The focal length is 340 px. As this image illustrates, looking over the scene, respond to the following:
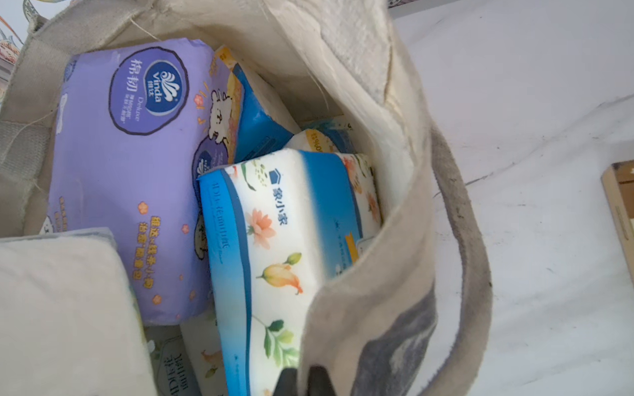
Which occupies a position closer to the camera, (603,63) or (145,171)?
(145,171)

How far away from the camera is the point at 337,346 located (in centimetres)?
9.5

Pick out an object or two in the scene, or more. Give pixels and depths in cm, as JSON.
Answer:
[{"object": "lilac pack", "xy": [133, 181], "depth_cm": 15.4}, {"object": "canvas bag", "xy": [288, 5], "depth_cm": 14.1}]

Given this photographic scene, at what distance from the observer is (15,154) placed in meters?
0.213

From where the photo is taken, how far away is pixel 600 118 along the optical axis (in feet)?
1.027

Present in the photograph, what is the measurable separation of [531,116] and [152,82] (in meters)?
0.340

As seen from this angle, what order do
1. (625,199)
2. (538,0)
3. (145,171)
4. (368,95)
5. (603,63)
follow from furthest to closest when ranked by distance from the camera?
(538,0) > (603,63) > (625,199) > (145,171) > (368,95)

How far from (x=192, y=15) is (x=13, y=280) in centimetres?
14.1

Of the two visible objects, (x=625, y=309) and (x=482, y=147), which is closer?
(x=625, y=309)

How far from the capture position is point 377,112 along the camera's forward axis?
130mm

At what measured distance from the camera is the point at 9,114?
202 mm

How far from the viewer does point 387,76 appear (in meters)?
0.120

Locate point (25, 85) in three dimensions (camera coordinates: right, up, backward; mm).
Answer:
(-178, 64, -195)

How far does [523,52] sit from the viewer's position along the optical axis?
357 millimetres

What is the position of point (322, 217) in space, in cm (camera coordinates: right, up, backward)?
(0.2, -0.8, -14.1)

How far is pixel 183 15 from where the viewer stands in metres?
0.176

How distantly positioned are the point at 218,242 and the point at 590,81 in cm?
36.6
